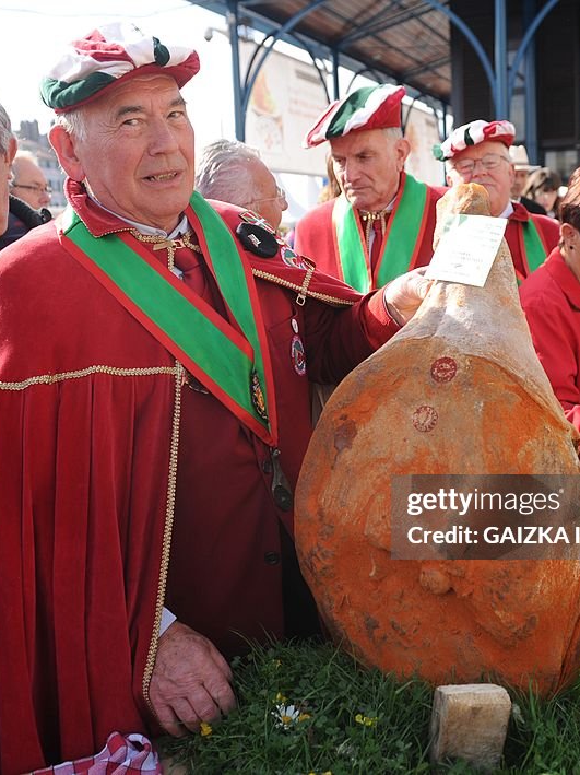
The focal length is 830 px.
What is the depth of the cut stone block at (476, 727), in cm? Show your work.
Opposite edges: (482, 683), (481, 771)
Actual size: about 15.0 cm
Apparent size = sqrt((482 - 481)^2 + (771 - 683)^2) = 88 px
Depth = focal length * actual size / apparent size = 830 * 15.0 / 88 = 141.5 cm
